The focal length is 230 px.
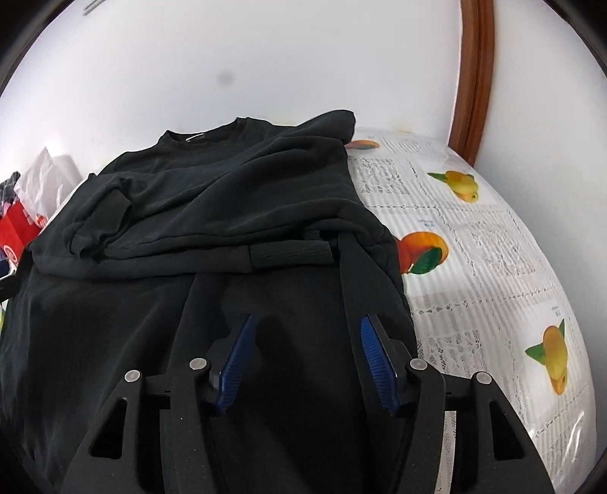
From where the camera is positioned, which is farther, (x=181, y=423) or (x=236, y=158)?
(x=236, y=158)

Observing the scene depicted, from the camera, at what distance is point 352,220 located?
167 mm

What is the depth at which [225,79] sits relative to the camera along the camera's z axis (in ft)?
1.040

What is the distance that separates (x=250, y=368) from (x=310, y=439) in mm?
51

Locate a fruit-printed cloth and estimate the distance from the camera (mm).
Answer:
(474, 236), 190 mm

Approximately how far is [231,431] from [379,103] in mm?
504

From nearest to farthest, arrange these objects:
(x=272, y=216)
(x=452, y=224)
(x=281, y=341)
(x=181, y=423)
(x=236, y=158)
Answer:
(x=181, y=423) < (x=281, y=341) < (x=272, y=216) < (x=452, y=224) < (x=236, y=158)

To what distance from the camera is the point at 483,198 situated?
235mm

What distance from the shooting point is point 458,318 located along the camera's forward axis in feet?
0.459

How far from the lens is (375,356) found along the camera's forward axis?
8.9 centimetres

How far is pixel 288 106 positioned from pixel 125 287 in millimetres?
394

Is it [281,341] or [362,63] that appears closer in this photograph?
[281,341]

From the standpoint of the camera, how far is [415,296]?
0.154m

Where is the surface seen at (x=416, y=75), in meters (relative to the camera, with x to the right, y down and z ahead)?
(0.205, -0.347, 0.309)

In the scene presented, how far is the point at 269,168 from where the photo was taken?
0.647 feet

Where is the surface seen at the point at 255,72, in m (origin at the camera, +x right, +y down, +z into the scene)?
(-0.095, -0.331, 0.313)

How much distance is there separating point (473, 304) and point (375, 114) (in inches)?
15.55

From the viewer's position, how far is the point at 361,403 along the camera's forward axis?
4.00 inches

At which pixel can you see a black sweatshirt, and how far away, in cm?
(213, 236), 16.2 cm

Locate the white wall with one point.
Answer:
[266, 57]
